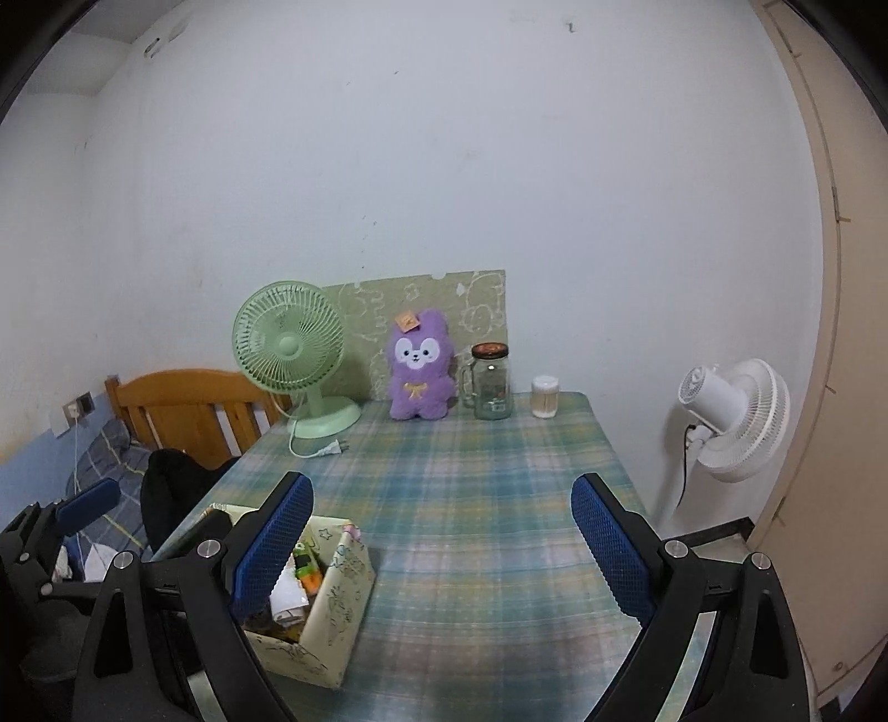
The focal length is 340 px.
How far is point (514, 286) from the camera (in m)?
0.687
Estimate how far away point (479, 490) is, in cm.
47.9
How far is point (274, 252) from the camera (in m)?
0.697
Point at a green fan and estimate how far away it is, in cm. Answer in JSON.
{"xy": [288, 337], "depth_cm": 54.8}
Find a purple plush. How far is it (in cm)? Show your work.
Pixel: (420, 354)
Opposite edges: (418, 312), (423, 417)
Size in pixels = √((423 − 418)² + (417 − 312)²) = 105 px
Real size ≈ 21.9 cm
Distance = focal length × real size ÷ size in pixels = 340 × 21.9 ÷ 105 = 70.9 cm
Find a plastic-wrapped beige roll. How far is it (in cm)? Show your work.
Pixel: (544, 389)
Opposite edges: (543, 418), (546, 375)
Size in pixels = √((546 − 543)² + (418 − 375)²) = 43 px
Real size ≈ 8.5 cm
Distance = focal length × real size ÷ size in pixels = 340 × 8.5 ÷ 43 = 67.2 cm
